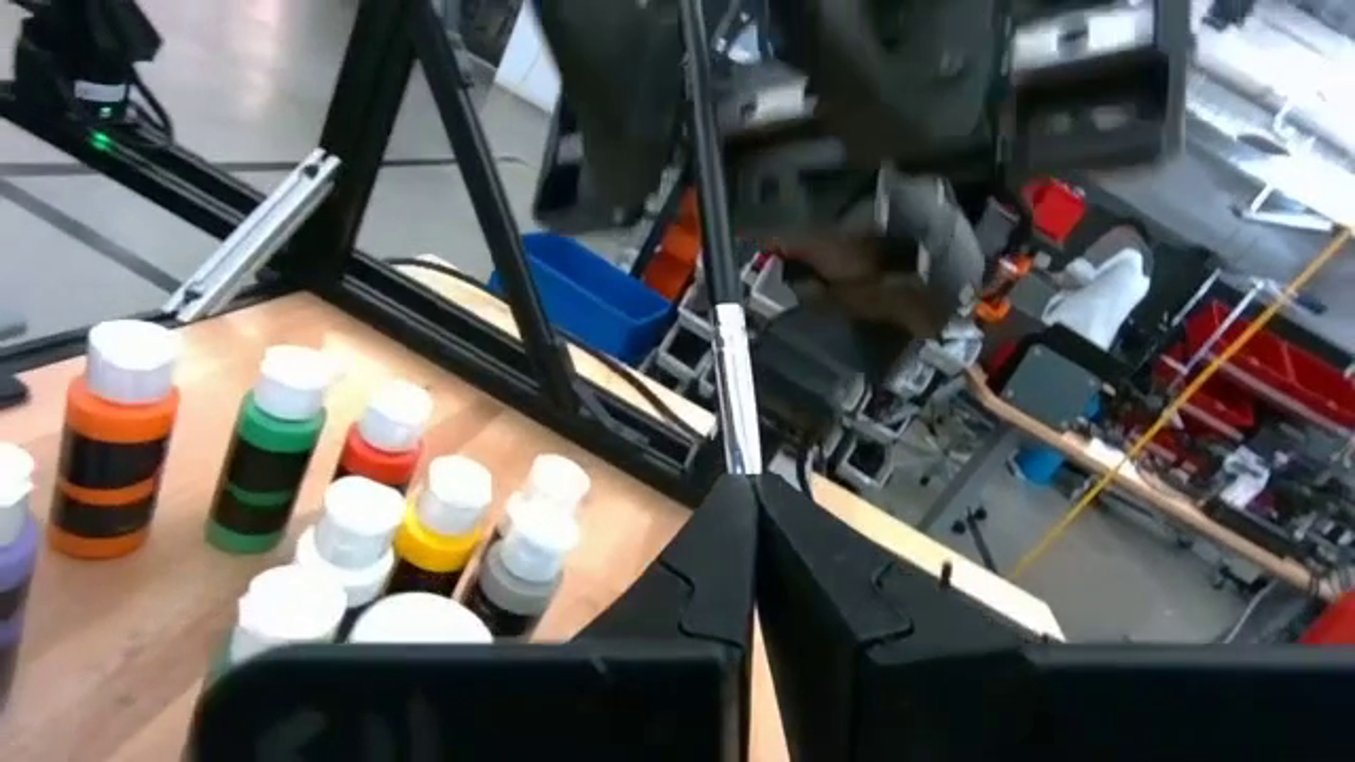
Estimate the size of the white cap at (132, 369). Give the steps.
Real size ≈ 3.2 cm
Endpoints: (130, 404), (136, 319)
Size in the image = sqrt((136 - 130)^2 + (404 - 319)^2) = 85 px
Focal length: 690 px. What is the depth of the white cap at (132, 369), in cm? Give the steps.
Depth = focal length * real size / size in the image = 690 * 3.2 / 85 = 26.0 cm
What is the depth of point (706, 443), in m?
0.55
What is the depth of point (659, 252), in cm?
248.1
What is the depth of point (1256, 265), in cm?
404.9
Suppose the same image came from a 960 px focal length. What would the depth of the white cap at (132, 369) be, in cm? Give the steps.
Depth = focal length * real size / size in the image = 960 * 3.2 / 85 = 36.1 cm
